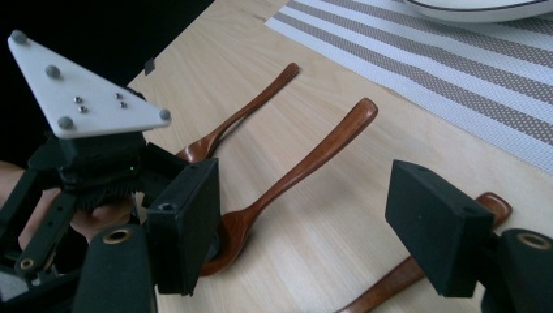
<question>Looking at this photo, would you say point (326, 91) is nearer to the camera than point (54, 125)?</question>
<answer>nope</answer>
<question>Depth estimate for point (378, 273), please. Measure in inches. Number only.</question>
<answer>6.4</answer>
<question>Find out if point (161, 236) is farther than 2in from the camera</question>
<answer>yep</answer>
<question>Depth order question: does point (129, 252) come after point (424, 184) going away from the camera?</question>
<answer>nope</answer>
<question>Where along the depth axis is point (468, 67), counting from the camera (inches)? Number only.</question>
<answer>7.8</answer>
